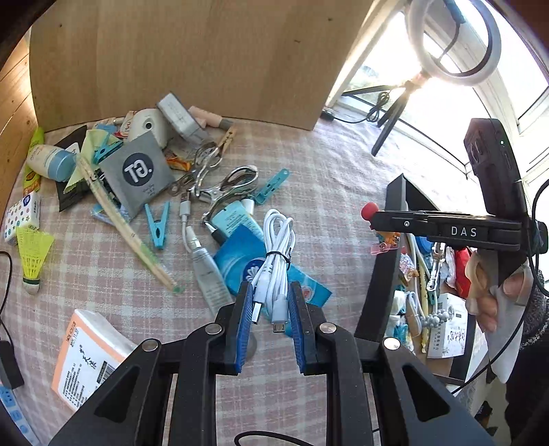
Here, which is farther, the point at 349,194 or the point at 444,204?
the point at 444,204

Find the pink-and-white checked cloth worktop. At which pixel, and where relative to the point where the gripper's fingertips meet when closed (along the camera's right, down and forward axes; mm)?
(326,178), offset (80, -110, 158)

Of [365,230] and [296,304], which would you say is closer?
[296,304]

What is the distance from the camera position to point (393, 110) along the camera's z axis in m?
0.303

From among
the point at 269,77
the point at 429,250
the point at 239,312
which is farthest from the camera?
the point at 429,250

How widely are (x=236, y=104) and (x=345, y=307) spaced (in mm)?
306

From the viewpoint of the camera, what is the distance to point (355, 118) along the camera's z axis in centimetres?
39.5

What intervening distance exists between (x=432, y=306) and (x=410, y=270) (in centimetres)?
10.0

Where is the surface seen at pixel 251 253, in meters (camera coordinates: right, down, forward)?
(-0.018, 0.020, 0.194)

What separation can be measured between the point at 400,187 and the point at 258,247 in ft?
0.816

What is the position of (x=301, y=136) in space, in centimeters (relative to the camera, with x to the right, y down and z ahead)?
(4.8, -15.2, 30.8)

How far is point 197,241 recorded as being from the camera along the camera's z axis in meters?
0.187

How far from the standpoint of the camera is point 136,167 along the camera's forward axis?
0.573ft

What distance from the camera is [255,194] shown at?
23.4cm

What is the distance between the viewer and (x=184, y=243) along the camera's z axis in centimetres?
19.8

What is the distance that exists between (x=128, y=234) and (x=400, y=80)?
50.3 centimetres

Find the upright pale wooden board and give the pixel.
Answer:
[192,55]

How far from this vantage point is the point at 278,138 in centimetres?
29.0

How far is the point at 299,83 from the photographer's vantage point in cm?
24.6
